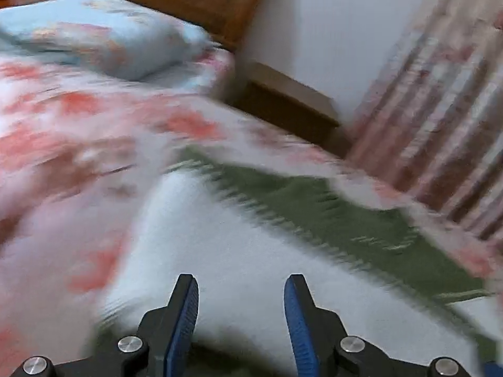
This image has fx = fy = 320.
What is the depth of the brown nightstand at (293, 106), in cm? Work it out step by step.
Physical span ≈ 45.6 cm
Endpoints: (247, 85), (337, 126)
Apparent span = √((337 − 247)² + (126 − 85)²) = 99 px
Depth = focal length × physical span / apparent span = 320 × 45.6 / 99 = 147.4 cm
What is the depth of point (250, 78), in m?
1.384
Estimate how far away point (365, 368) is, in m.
0.065
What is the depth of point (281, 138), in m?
0.429
